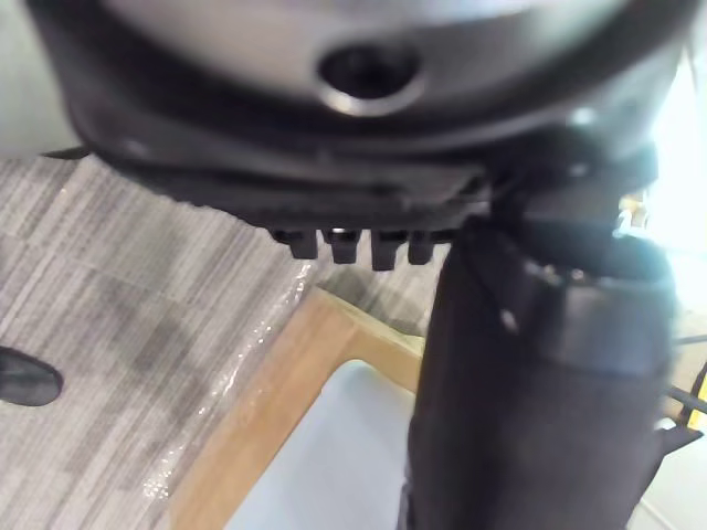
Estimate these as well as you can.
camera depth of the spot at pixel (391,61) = 4.4 centimeters
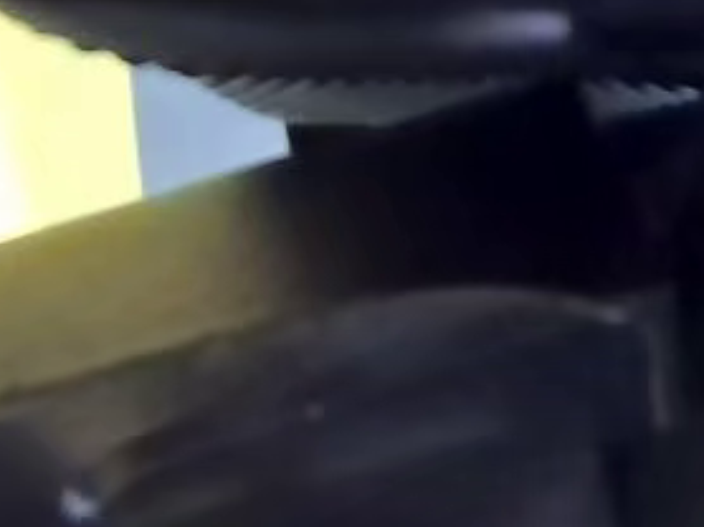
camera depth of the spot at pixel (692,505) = 6.5 centimeters
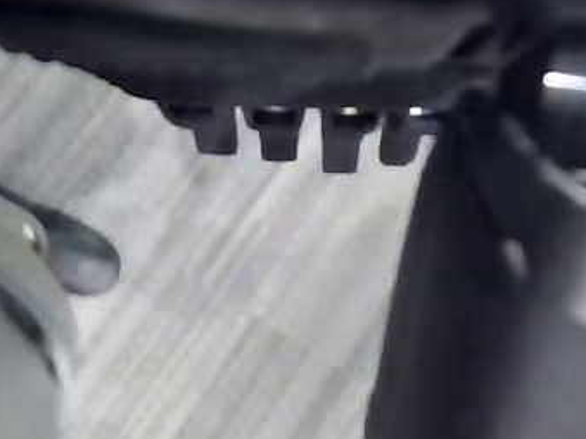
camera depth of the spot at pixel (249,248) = 61.4 centimeters
